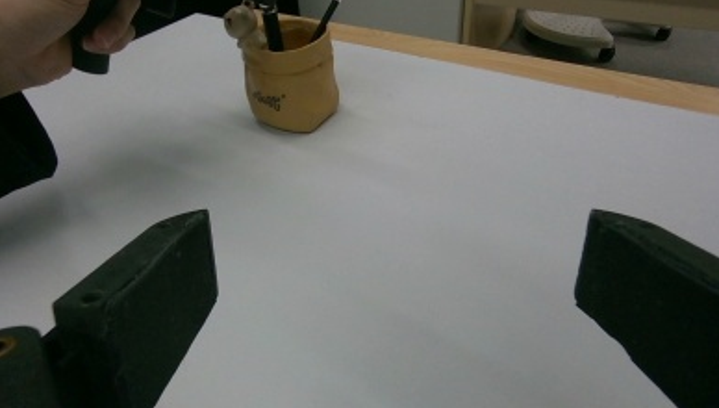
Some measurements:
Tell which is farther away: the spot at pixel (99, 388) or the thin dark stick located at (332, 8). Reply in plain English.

Farther: the thin dark stick located at (332, 8)

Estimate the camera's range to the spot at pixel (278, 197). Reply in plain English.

I'd estimate 30.3cm.

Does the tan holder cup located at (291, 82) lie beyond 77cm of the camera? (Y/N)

N

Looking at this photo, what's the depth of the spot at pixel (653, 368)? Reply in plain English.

The spot at pixel (653, 368) sits about 7.4cm away.

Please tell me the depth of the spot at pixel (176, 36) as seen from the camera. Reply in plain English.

Roughly 57.6cm.

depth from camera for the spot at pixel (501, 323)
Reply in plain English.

About 21.5cm.

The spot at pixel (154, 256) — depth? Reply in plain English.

Estimated at 6.8cm.

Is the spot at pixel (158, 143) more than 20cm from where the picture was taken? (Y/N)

Y

